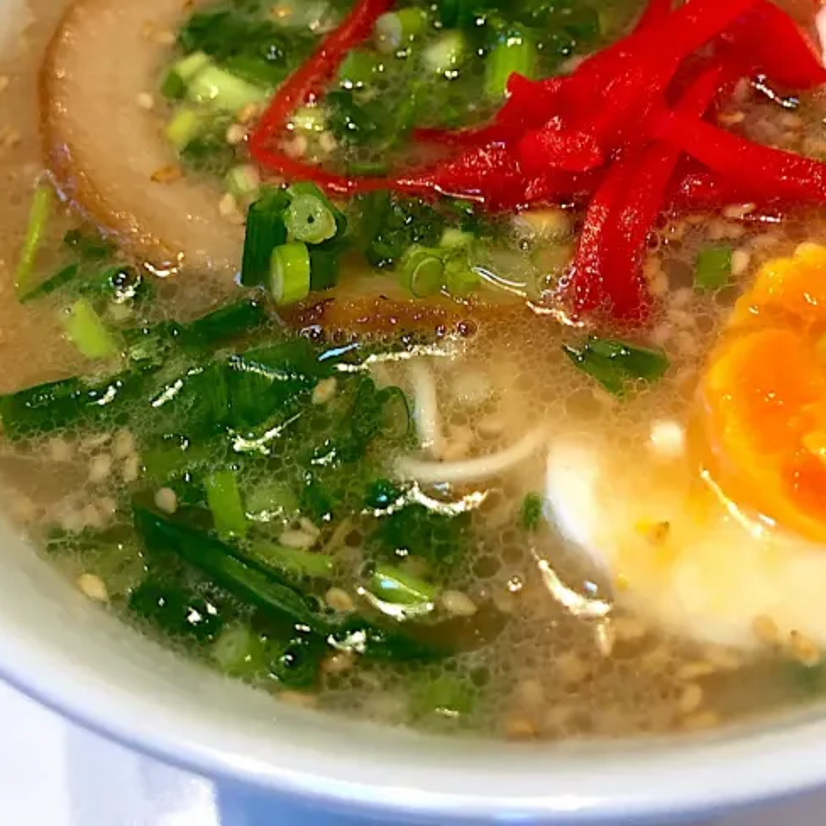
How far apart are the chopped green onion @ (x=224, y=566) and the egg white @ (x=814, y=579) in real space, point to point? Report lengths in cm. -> Approximately 5.0 centimeters.
